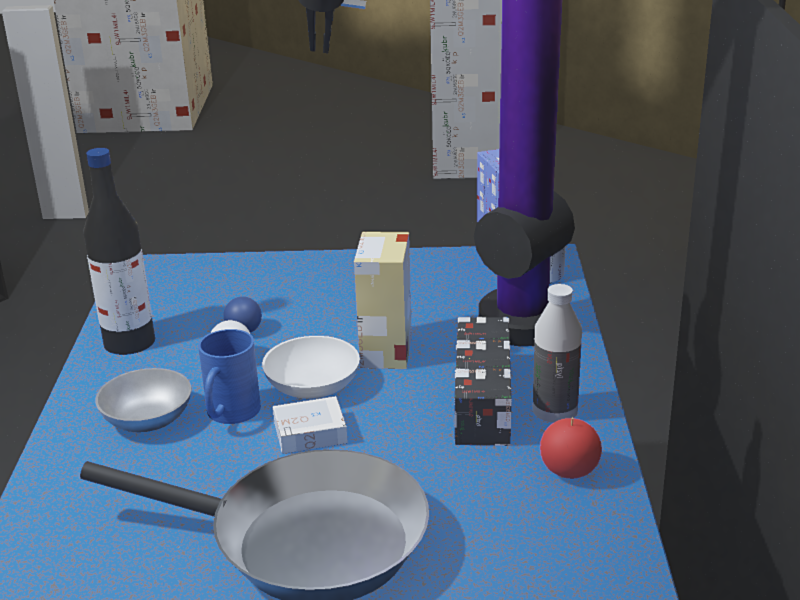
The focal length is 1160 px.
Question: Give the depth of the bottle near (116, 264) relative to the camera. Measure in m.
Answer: 1.62 m

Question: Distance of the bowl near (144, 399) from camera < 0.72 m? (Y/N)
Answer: N

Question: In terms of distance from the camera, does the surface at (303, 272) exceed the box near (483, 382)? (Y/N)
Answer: Y

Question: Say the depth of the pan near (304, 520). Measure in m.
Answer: 1.34 m

